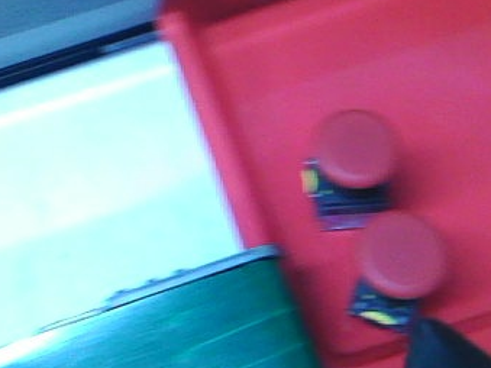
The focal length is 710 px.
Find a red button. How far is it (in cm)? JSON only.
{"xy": [400, 251], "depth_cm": 29.4}
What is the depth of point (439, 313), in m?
0.357
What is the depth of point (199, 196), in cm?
40.2
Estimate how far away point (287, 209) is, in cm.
38.8
